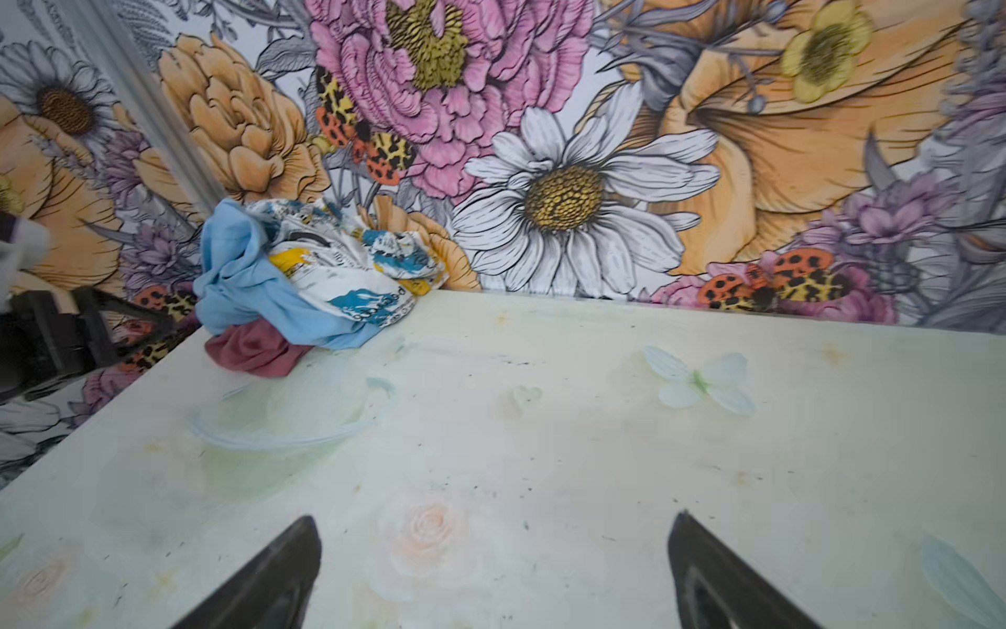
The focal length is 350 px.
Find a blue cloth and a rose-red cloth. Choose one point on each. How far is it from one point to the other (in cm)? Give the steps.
Blue cloth: pixel (242, 289), depth ~ 46.5 cm
Rose-red cloth: pixel (249, 348), depth ~ 47.2 cm
Offset across the image ~ 7.3 cm
Depth offset = 47.2 - 46.5 = 0.7 cm
Distance = sqrt(offset across the image**2 + depth offset**2) = sqrt(7.3**2 + 0.7**2) = 7.3 cm
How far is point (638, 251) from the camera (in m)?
0.46
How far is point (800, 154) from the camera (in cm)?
34.7
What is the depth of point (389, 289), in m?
0.51
